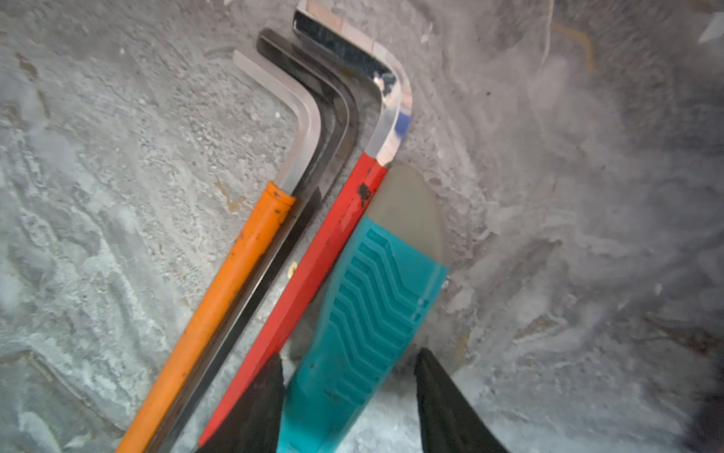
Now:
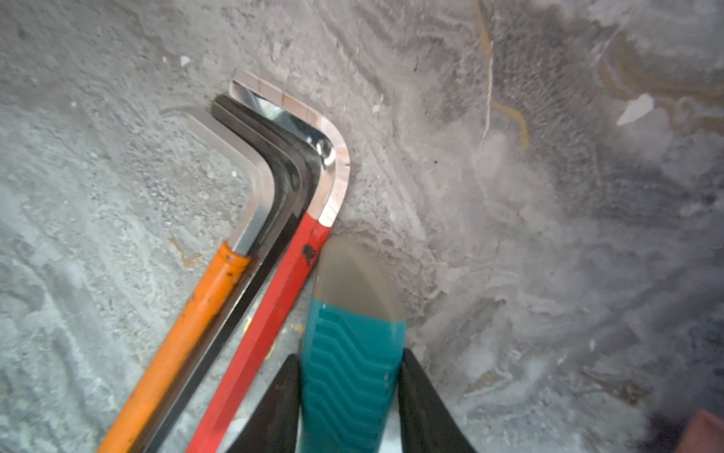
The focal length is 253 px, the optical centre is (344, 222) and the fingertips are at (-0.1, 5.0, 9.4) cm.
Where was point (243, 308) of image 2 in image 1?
[289, 249]
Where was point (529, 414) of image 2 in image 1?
[584, 362]
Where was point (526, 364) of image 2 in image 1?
[583, 309]
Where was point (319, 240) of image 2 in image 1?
[376, 178]
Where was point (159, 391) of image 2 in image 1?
[210, 328]
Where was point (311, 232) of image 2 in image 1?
[369, 170]
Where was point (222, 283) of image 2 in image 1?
[270, 221]
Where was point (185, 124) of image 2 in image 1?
[228, 65]
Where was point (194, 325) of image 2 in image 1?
[242, 263]
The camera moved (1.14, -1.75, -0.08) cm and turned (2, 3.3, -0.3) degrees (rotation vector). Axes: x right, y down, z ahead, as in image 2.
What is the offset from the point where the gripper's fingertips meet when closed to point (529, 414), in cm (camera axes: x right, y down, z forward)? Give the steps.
In image 1: (584, 362)
Lens distortion: small
With the camera's turn undone = (584, 362) rotated by (-2, -3.3, 0.3) degrees = (561, 367)
Disparity in y = 367 − 414 = -47 px
Pixels from centre = 367 − 222 = 145 px
Depth = (focal length × move down − pixels from centre × move ahead) / disparity = (253 × (-1.75) − 145 × (-0.08)) / (-47) = (-442.75 − (-11.6)) / (-47) = -431.15 / (-47) = 9.2 cm
Right of the camera ≈ 6.8 cm
Down from the camera ≈ 6.5 cm
From the fingertips = (right, down, depth) − fingertips = (6.8, 6.5, 9.2) − (-0.1, 5.0, 9.4) = (6.9, 1.5, -0.2) cm
Between the fingers? no
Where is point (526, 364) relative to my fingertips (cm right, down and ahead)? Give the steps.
In image 1: (583, 309)
Lens distortion: small
With the camera's turn undone = (583, 309) rotated by (-2, -3.3, 0.3) degrees = (559, 315)
Disparity in y = 315 − 364 = -49 px
Pixels from centre = 315 − 222 = 93 px
Depth = (focal length × move down − pixels from centre × move ahead) / disparity = (253 × (-1.75) − 93 × (-0.08)) / (-49) = (-442.75 − (-7.44)) / (-49) = -435.31 / (-49) = 8.9 cm
Right of the camera ≈ 6.5 cm
Down from the camera ≈ 4.7 cm
From the fingertips = (right, down, depth) − fingertips = (6.5, 4.7, 8.9) − (-0.1, 5.0, 9.4) = (6.6, -0.3, -0.5) cm
Between the fingers? no
